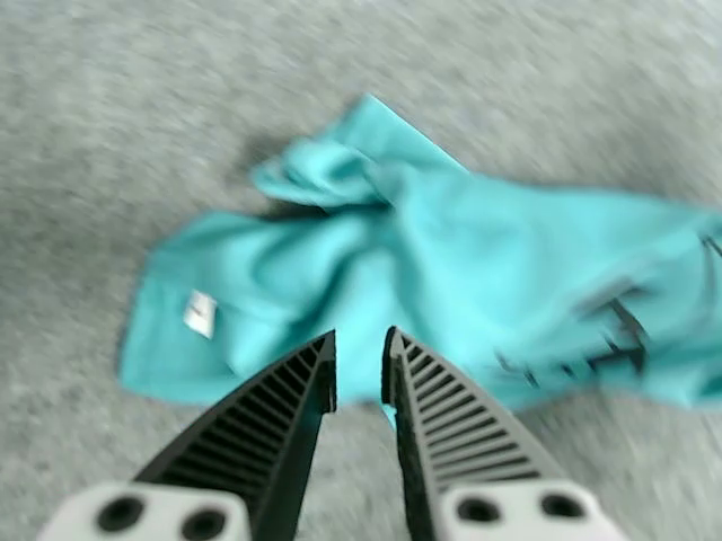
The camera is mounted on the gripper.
- What is the depth value of the white tag near (x=199, y=313), in centimetres?
- 22.0 cm
- Pixel (x=588, y=160): more than 50 cm from the lens or not? Reply YES or NO.
- NO
- Does pixel (x=23, y=214) lie beyond 40 cm of the camera? Reply YES or NO.
- NO
- I'd like the distance from the camera to pixel (x=91, y=292). [centimetres]
- 22.8 cm
